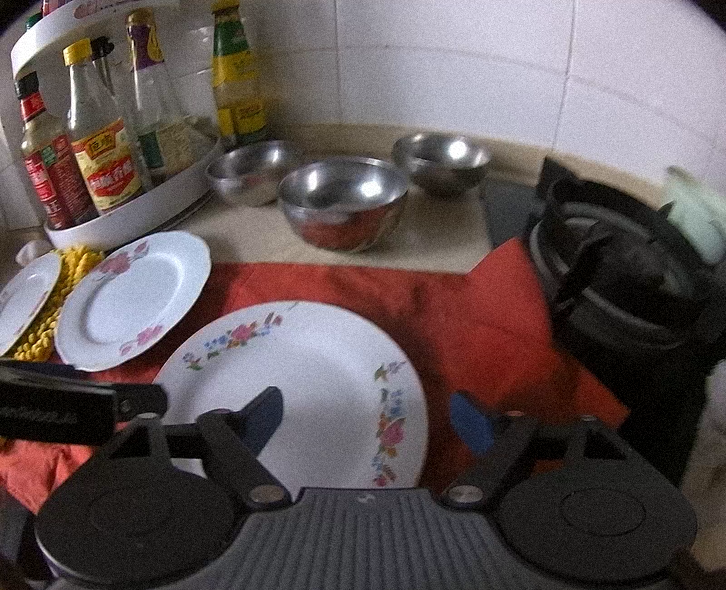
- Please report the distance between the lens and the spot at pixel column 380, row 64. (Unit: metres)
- About 0.353 m.
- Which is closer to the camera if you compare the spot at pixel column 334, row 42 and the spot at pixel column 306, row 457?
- The spot at pixel column 306, row 457.
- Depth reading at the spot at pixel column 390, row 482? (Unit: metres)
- About 0.156 m.
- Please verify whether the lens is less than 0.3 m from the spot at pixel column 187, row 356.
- Yes.
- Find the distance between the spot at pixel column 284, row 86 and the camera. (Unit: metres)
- About 0.394 m.
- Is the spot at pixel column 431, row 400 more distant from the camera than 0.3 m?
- No.
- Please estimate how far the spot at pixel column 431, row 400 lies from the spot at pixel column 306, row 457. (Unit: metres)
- About 0.079 m.
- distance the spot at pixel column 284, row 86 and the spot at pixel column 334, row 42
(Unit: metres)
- About 0.099 m.
